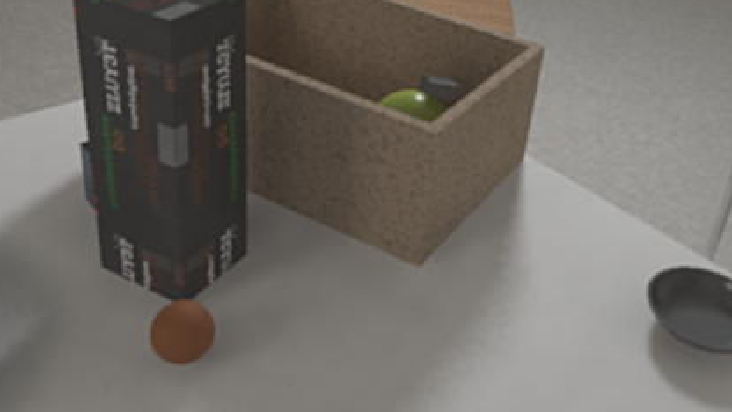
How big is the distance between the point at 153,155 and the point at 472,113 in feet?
0.765

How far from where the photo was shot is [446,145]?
61.2cm

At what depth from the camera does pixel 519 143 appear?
0.768 m

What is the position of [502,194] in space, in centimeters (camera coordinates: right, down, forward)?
(12.2, -1.0, 74.7)

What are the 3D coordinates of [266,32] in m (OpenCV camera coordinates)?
(-0.102, -0.179, 0.871)

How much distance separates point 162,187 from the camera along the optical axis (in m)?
0.559

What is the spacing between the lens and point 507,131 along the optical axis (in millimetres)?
724

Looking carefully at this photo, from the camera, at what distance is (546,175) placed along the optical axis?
0.778m

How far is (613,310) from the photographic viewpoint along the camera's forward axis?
62.8 cm

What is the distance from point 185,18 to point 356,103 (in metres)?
0.158

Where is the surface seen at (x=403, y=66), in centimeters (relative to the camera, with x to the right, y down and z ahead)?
(3.7, -13.6, 81.4)

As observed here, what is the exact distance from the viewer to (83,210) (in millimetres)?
693

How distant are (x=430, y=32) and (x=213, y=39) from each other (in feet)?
0.988

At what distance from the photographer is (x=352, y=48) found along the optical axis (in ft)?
2.753

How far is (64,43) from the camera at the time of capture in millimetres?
2642
